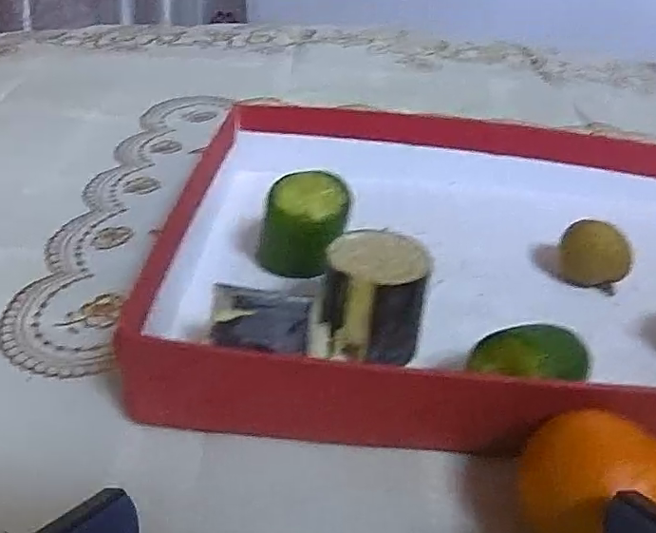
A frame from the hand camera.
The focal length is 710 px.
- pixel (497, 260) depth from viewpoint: 0.29 meters
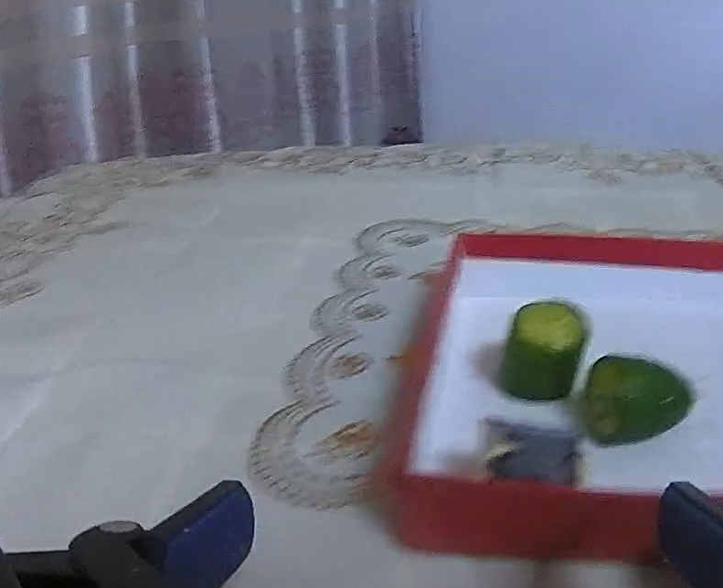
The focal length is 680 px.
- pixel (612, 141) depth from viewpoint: 1.16 meters
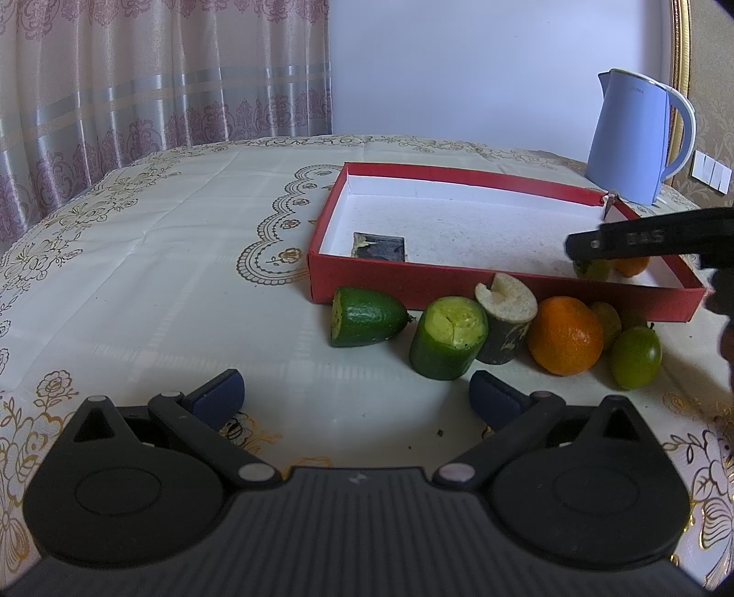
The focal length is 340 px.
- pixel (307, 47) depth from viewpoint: 1.02 meters
